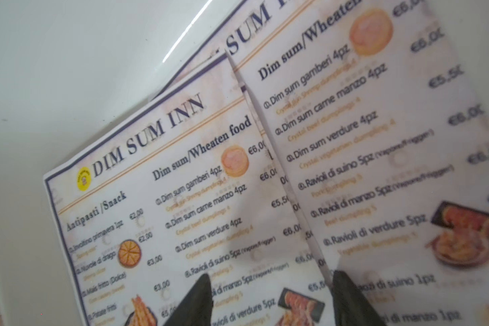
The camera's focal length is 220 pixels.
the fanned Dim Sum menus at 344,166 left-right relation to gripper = right
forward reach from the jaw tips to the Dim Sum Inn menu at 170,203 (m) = 0.03
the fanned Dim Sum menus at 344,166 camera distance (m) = 0.09
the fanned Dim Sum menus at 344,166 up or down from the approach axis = up
